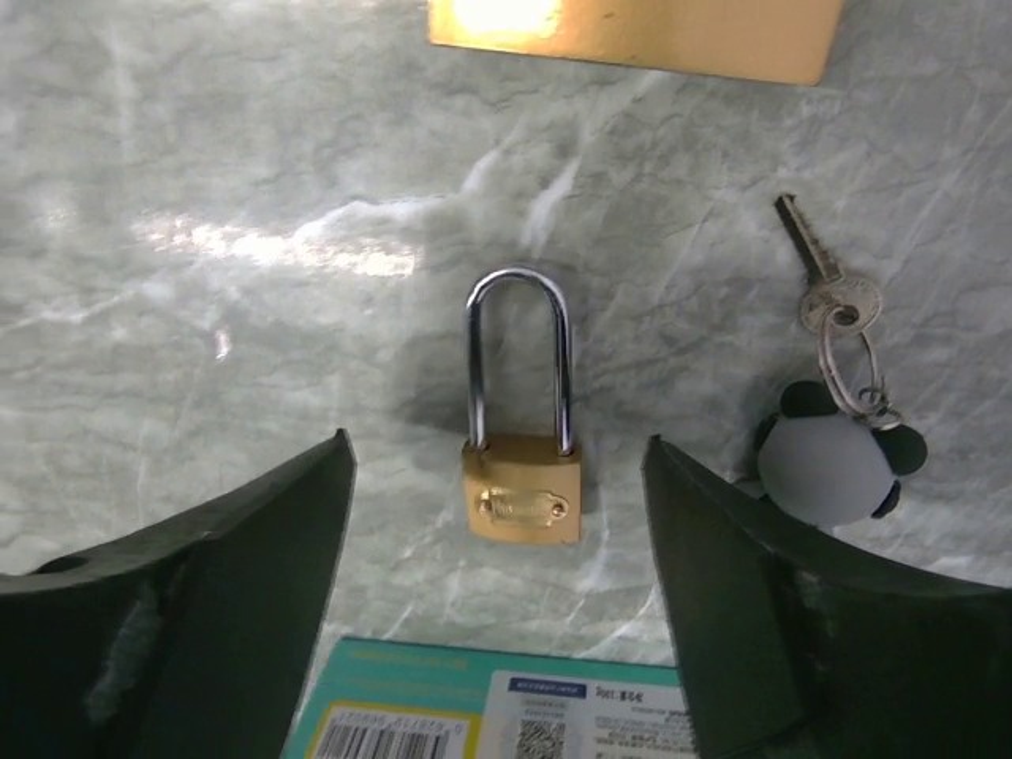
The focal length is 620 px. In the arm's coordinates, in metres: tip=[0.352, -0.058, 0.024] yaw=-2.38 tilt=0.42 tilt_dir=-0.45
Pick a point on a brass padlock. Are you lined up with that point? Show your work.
Brass padlock: pixel (522, 478)
Where the gripper would land: (500, 438)
Gap right in the picture: about 0.007 m
Gap up in the picture: about -0.009 m
Picture right, in the arm's axes = (cos(yaw), sin(yaw)) = (cos(-2.38), sin(-2.38)) = (-0.724, -0.690)
Picture up, in the arm's axes = (-sin(yaw), cos(yaw)) = (0.690, -0.724)
Move = gap right * picture right + gap up * picture up = 0.007 * (-0.724, -0.690) + (-0.009) * (0.690, -0.724) = (-0.011, 0.002) m
Target = tip + move = (0.352, -0.058) + (-0.011, 0.002) = (0.341, -0.056) m
Distance to move = sqrt((-0.011)^2 + 0.002^2) = 0.011 m
Lined up (within 0.02 m)? 0.011 < 0.02, so yes
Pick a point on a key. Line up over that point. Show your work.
Key: pixel (834, 288)
Where the gripper would land: (500, 438)
Gap right in the picture: about 0.071 m
Gap up in the picture: about 0.041 m
Picture right, in the arm's axes = (cos(yaw), sin(yaw)) = (cos(-2.38), sin(-2.38)) = (-0.724, -0.690)
Picture up, in the arm's axes = (-sin(yaw), cos(yaw)) = (0.690, -0.724)
Move = gap right * picture right + gap up * picture up = 0.071 * (-0.724, -0.690) + 0.041 * (0.690, -0.724) = (-0.023, -0.079) m
Target = tip + move = (0.352, -0.058) + (-0.023, -0.079) = (0.329, -0.137) m
Distance to move = sqrt((-0.023)^2 + (-0.079)^2) = 0.082 m
Already lined up (within 0.02 m)? 0.082 >= 0.02, so no
